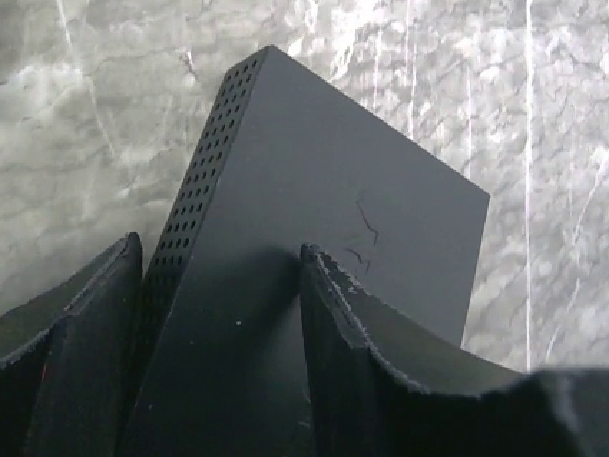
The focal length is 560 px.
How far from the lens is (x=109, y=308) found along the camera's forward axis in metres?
0.11

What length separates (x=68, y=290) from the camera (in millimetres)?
102

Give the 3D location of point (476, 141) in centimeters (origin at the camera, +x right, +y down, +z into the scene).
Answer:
(7.2, -3.7, 24.2)

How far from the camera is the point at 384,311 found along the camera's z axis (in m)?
0.10

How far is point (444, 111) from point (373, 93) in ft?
0.13

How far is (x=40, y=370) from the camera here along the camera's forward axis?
0.07 meters

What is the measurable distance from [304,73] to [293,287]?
6.2cm

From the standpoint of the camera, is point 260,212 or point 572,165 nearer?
point 260,212

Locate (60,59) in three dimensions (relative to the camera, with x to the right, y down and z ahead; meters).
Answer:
(-0.066, -0.046, 0.143)

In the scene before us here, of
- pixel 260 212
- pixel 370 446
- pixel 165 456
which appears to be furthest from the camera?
pixel 260 212

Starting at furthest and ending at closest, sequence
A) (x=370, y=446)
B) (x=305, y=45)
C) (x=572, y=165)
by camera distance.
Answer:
(x=572, y=165) → (x=305, y=45) → (x=370, y=446)

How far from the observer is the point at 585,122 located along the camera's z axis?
0.29m

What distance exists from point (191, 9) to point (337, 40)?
0.191ft

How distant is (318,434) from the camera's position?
0.12 meters

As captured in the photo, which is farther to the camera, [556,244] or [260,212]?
[556,244]

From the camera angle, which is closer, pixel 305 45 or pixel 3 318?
pixel 3 318

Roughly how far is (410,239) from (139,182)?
0.279 feet

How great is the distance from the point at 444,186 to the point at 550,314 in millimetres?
106

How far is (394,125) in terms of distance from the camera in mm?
215

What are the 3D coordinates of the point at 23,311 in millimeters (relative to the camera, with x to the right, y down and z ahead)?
(-47, 14, 91)

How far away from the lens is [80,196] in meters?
0.14

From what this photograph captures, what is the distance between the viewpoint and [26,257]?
0.14 meters

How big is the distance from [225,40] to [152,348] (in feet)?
0.33
